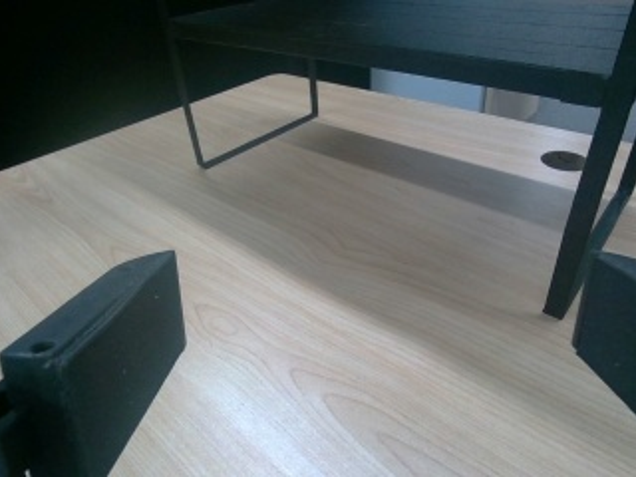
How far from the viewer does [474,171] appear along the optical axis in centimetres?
58.2

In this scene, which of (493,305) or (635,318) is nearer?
(635,318)

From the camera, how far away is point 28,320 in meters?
0.407

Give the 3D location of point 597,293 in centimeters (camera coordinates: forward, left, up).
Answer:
(8.5, -5.7, -1.1)

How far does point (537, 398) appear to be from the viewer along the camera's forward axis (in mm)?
295

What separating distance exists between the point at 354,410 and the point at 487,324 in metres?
0.137

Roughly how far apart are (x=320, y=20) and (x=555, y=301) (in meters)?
0.378

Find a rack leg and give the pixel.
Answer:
(607, 169)

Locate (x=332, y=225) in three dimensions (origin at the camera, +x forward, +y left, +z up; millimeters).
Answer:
(500, -18, 15)

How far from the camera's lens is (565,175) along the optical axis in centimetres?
55.5

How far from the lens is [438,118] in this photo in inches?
29.98

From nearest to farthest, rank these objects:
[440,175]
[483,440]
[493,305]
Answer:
1. [483,440]
2. [493,305]
3. [440,175]

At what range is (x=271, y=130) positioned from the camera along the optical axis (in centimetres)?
76.5

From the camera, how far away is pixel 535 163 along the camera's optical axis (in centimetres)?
59.0

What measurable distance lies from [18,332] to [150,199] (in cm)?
23.7

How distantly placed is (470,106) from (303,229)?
1598 millimetres

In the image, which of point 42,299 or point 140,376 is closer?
point 140,376

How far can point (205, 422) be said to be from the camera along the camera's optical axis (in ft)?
1.001
